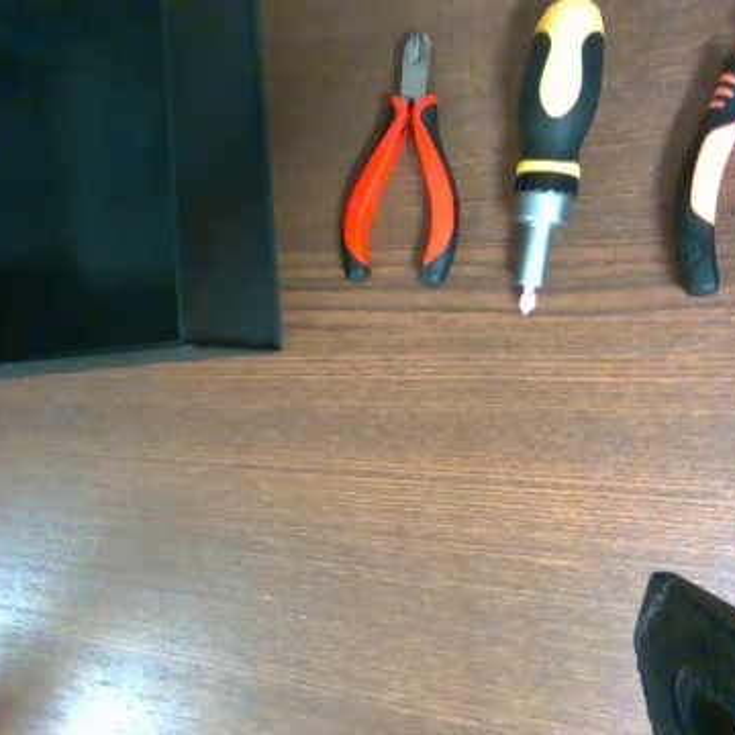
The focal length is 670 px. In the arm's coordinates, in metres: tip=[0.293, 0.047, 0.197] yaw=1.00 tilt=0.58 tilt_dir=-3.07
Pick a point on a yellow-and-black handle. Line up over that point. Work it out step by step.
Yellow-and-black handle: at (562, 72)
Going straight down, the gripper lands at: (477, 458)
Gap right in the picture ≈ 0.036 m
Gap up in the picture ≈ 0.151 m
Picture right, in the arm's axes = (cos(yaw), sin(yaw)) = (cos(1.00), sin(1.00)) = (0.540, 0.841)
Picture up, in the arm's axes = (-sin(yaw), cos(yaw)) = (-0.841, 0.540)
Move = gap right · picture right + gap up · picture up = 0.036 · (0.540, 0.841) + 0.151 · (-0.841, 0.540) = (-0.108, 0.112) m
Target = tip + move = (0.293, 0.047) + (-0.108, 0.112) = (0.185, 0.159) m
Length of the move = √((-0.108)² + 0.112²) = 0.156 m
Lined up before the move (within 0.02 m)? 0.156 ≥ 0.02, so no
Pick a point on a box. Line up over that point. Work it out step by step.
Box: at (58, 221)
Going straight down, the gripper lands at: (477, 458)
Gap right in the picture ≈ -0.231 m
Gap up in the picture ≈ 0.125 m
Picture right, in the arm's axes = (cos(yaw), sin(yaw)) = (cos(1.00), sin(1.00)) = (0.540, 0.841)
Picture up, in the arm's axes = (-sin(yaw), cos(yaw)) = (-0.841, 0.540)
Move = gap right · picture right + gap up · picture up = -0.231 · (0.540, 0.841) + 0.125 · (-0.841, 0.540) = (-0.230, -0.127) m
Target = tip + move = (0.293, 0.047) + (-0.230, -0.127) = (0.063, -0.080) m
Length of the move = √((-0.230)² + (-0.127)²) = 0.263 m
Lined up before the move (within 0.02 m)? 0.263 ≥ 0.02, so no
